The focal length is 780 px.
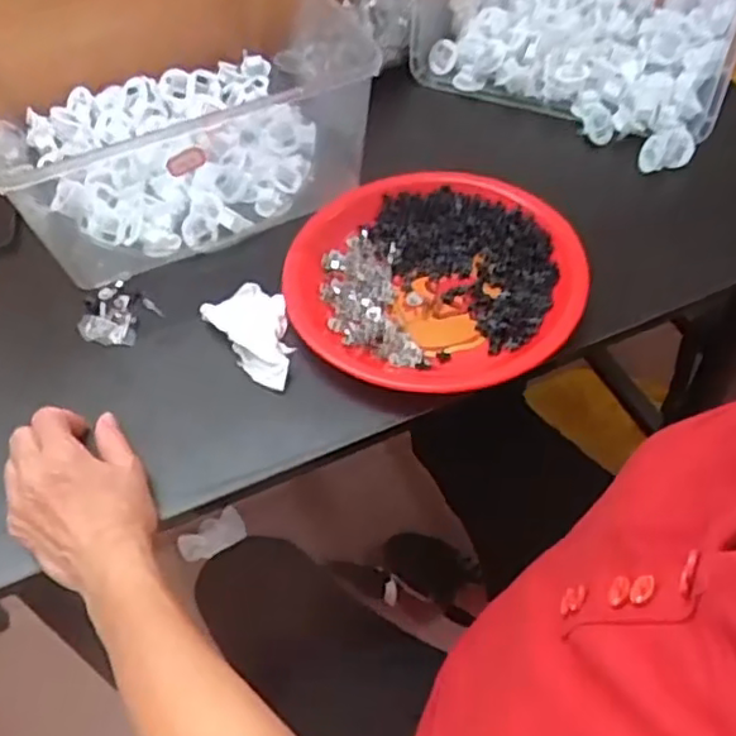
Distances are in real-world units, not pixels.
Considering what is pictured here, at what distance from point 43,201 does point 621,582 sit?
23.86 inches

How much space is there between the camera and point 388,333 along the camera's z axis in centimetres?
59.6

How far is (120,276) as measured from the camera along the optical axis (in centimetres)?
66.2

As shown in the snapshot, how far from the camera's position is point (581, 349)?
0.586 meters

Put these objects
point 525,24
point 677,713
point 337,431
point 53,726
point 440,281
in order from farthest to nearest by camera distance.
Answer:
point 53,726 > point 525,24 > point 440,281 > point 337,431 > point 677,713

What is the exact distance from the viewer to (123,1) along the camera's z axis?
79.9 centimetres

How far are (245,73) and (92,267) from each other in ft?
0.947

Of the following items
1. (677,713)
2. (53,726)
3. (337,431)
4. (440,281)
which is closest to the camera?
(677,713)

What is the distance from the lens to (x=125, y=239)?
2.254ft

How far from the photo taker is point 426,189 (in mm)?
685

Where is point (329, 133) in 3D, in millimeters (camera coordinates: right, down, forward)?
(-36, -221, 737)

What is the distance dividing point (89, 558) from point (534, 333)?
0.345 meters

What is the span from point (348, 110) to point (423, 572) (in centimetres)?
79.9

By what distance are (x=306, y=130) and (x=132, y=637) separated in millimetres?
488

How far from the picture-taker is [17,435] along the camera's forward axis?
0.524m

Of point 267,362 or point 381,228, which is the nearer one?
point 267,362

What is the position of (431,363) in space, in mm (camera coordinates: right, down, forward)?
(48, -3, 586)

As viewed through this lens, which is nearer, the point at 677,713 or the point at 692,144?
the point at 677,713

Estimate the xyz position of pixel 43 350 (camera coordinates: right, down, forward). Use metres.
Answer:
(-0.255, -0.013, 0.614)

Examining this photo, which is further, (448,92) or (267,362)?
(448,92)

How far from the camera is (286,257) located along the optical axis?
0.644 metres

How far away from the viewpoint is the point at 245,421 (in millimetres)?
567

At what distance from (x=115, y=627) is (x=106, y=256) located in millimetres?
349
